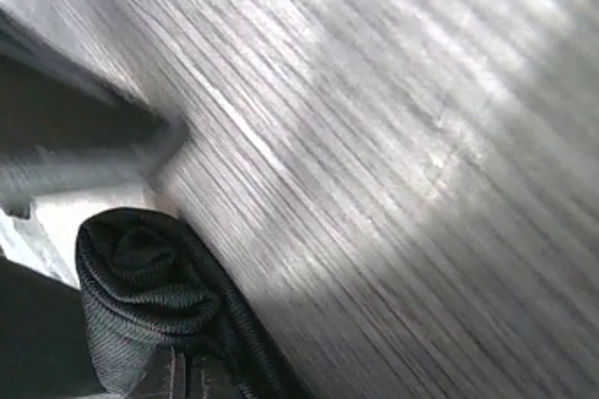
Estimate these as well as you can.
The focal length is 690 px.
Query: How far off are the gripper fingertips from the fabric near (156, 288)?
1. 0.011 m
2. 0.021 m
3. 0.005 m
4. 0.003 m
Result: 2. 0.021 m
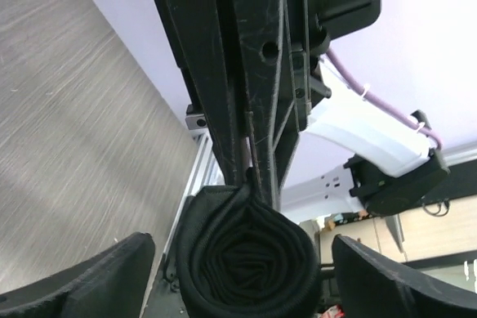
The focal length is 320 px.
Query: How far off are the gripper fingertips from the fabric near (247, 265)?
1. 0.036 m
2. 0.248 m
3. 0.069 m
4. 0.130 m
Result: 1. 0.036 m
